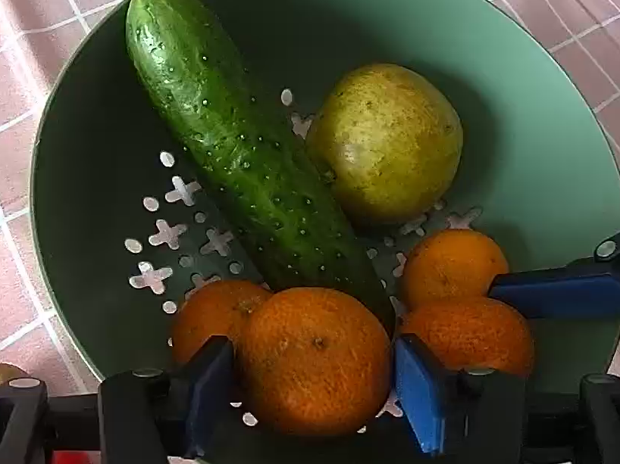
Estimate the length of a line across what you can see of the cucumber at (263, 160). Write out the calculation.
True size ≈ 3.4 cm
Edge pixels: (211, 193), (299, 139)
Size in pixels = √((299 - 211)² + (193 - 139)²) = 103 px
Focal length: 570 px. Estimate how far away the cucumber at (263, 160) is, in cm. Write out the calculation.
Distance from the camera = focal length × true size / size in pixels = 570 × 3.4 / 103 = 18.8 cm
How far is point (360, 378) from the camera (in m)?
0.138
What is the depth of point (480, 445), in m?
0.076
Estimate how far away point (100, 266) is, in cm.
17.5
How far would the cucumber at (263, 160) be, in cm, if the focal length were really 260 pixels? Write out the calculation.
Distance from the camera = focal length × true size / size in pixels = 260 × 3.4 / 103 = 8.6 cm
